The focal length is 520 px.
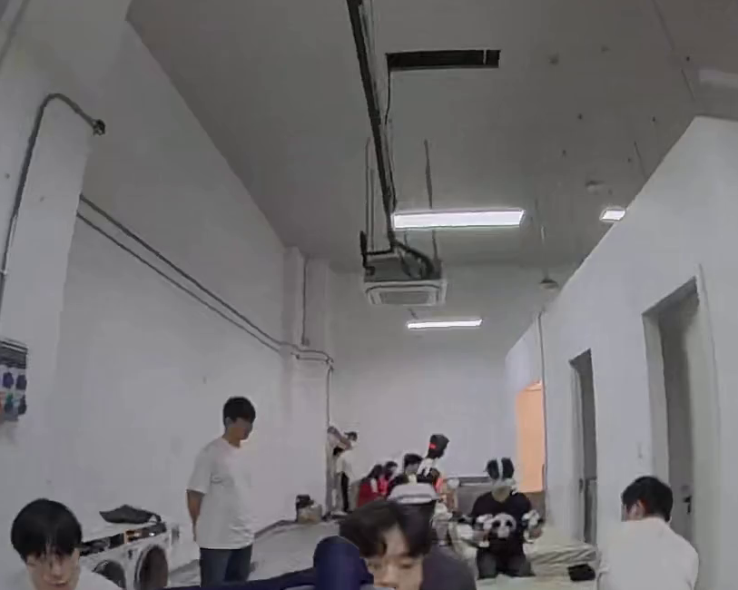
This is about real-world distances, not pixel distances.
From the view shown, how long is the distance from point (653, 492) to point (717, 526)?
882 millimetres

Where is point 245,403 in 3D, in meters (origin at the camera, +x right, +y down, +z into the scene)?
(-0.773, 0.669, 3.108)

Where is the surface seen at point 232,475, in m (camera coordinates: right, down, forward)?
(-0.822, 1.073, 2.896)

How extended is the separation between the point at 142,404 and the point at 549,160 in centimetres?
627.9

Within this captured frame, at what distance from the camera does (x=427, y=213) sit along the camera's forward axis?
4.785m

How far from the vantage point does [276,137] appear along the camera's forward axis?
6623mm

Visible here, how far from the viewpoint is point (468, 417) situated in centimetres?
863.7

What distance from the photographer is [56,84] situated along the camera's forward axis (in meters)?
2.468

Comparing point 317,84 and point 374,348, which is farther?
point 374,348

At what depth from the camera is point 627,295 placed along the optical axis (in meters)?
3.645

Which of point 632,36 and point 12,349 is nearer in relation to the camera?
point 12,349

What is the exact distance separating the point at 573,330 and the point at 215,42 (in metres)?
4.746

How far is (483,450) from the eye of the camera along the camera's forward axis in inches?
331.58

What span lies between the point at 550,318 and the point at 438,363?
10.414 ft

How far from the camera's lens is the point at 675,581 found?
1.456m

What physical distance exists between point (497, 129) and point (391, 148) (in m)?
1.480

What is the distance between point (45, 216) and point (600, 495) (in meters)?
4.652

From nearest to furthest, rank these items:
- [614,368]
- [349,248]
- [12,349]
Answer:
[12,349]
[614,368]
[349,248]

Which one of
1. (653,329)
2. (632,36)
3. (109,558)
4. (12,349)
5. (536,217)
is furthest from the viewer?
(536,217)

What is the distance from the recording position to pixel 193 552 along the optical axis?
5107 mm

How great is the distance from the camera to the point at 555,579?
116.91 inches

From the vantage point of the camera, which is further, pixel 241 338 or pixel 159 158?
pixel 241 338

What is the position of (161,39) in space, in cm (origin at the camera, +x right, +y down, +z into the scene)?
(-207.1, -269.6, 467.7)
